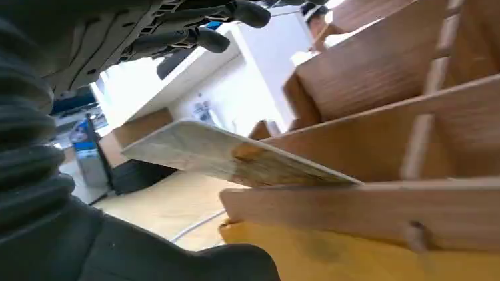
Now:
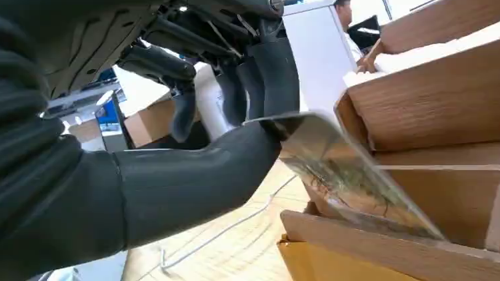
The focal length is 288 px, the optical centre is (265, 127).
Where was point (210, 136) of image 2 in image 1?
hidden
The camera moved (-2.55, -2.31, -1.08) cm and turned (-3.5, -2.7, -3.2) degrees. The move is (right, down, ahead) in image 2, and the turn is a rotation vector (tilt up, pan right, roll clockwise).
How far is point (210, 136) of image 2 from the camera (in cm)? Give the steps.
Match in image 1: hidden, so can't triangulate
Depth ≈ 108.1 cm
